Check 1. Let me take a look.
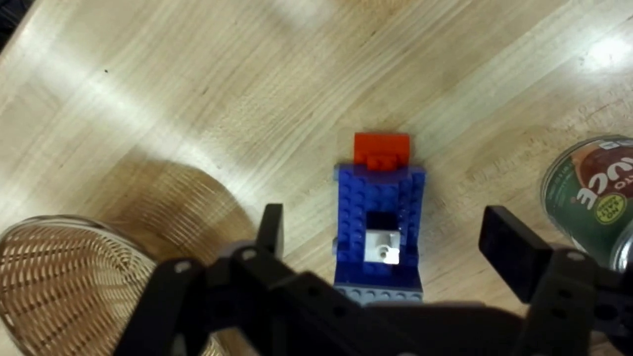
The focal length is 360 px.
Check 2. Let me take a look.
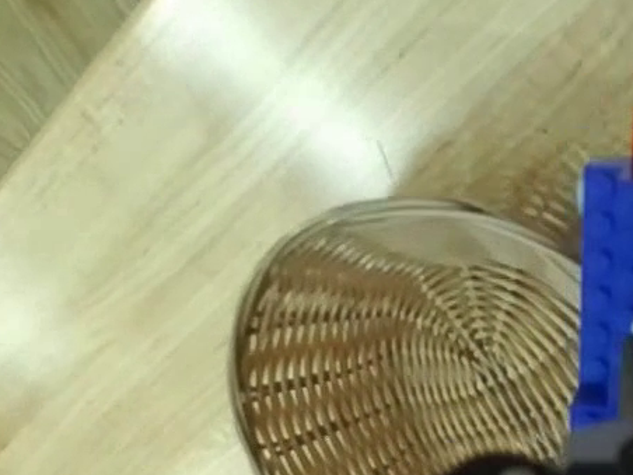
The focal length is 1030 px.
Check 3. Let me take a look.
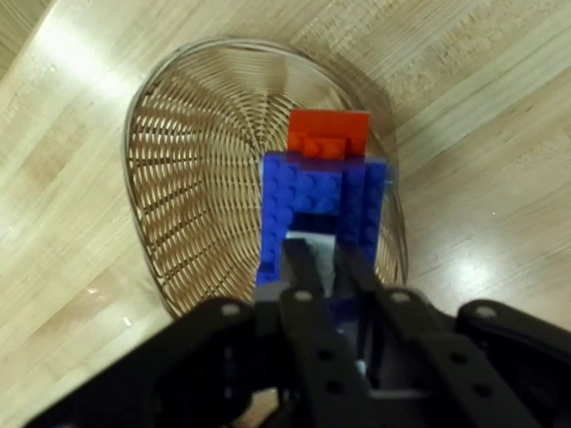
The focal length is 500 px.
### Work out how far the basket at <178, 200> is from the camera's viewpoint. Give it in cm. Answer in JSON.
{"answer_cm": 25.3}

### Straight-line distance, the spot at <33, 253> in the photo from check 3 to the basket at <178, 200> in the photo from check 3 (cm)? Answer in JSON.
{"answer_cm": 24.5}

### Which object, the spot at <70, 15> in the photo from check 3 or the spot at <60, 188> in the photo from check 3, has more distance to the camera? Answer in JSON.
{"answer": "spot at <60, 188> in the photo from check 3"}

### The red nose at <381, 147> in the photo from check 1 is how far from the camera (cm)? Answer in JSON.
{"answer_cm": 21.0}

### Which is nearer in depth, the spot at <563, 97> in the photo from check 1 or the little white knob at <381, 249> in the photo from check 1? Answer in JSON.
{"answer": "little white knob at <381, 249> in the photo from check 1"}

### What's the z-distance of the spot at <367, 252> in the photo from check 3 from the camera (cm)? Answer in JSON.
{"answer_cm": 17.7}

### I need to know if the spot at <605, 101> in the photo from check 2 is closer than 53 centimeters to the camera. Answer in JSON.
{"answer": true}

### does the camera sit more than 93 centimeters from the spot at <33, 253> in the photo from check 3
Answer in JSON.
{"answer": false}

